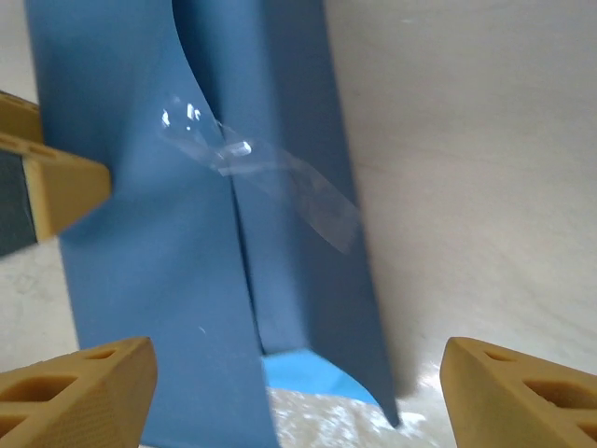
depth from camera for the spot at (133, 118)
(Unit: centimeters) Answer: 15.7 centimetres
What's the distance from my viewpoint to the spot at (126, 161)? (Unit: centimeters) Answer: 16.2 centimetres
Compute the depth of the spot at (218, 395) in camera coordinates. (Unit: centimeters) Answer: 15.0 centimetres
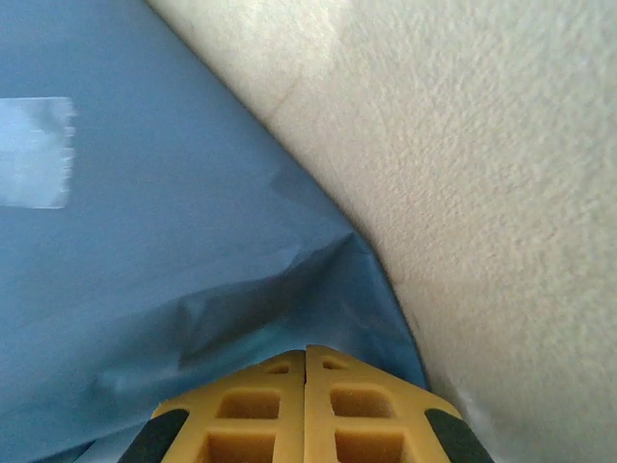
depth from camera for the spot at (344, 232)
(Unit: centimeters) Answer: 7.0 centimetres
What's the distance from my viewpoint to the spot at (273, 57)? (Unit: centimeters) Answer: 7.4 centimetres
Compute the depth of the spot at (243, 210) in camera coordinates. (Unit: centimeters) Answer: 6.9 centimetres
